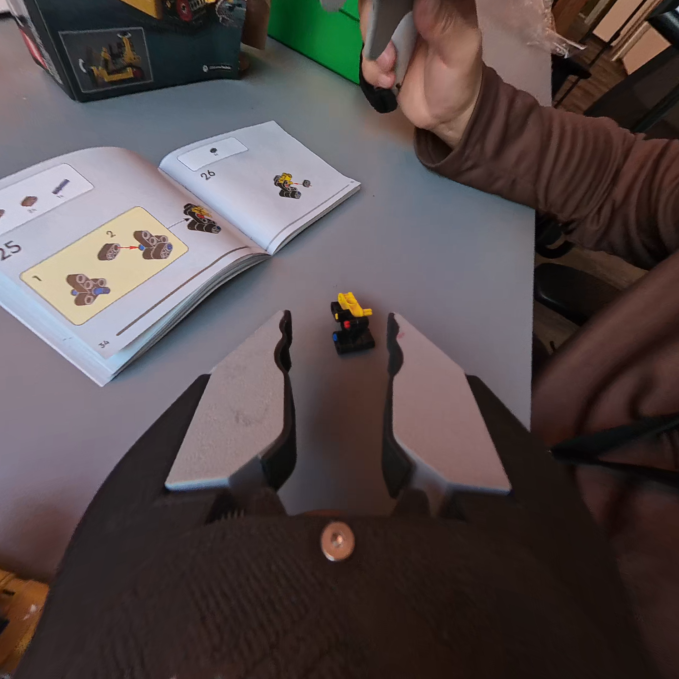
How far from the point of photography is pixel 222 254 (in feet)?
0.528

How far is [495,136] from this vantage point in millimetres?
283

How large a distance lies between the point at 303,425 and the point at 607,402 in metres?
0.242

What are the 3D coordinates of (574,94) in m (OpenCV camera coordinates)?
(2.406, -2.501, 2.942)

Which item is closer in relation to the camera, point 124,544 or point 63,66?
point 124,544

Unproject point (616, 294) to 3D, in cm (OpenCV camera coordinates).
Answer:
(37.0, -6.0, 38.3)

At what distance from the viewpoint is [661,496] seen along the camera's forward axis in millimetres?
170

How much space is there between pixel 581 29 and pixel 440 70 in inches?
173.06

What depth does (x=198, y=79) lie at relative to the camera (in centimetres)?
25.3

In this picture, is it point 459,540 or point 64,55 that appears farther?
point 64,55

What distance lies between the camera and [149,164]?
18.2cm

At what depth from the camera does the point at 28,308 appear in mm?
139

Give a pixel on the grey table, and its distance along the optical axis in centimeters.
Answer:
(424,234), 26.0 centimeters

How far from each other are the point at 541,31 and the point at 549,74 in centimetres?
12.3

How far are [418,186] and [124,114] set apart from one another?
251 millimetres

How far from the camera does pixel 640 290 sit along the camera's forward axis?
246 millimetres

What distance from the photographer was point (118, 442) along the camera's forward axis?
12.9 cm

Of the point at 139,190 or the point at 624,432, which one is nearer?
the point at 139,190
